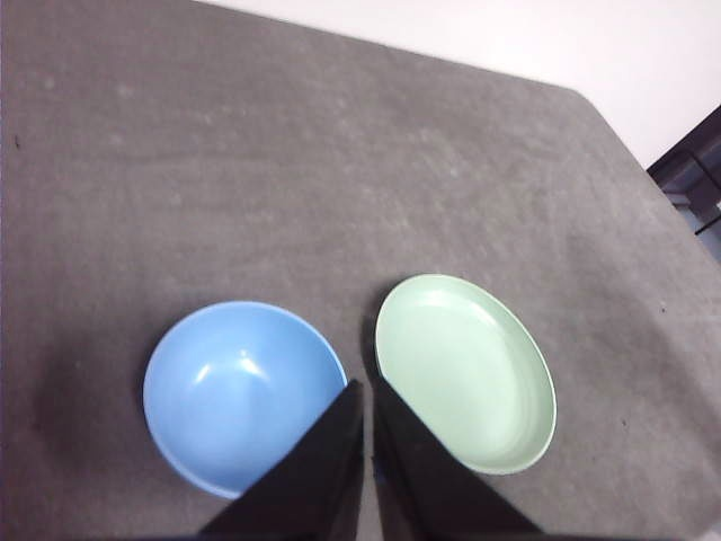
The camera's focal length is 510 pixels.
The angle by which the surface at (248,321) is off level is 62°.
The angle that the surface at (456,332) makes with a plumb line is 87°.
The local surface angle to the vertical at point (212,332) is 25°.
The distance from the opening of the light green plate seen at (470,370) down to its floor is 1.8 centimeters.
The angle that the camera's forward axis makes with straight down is 45°.
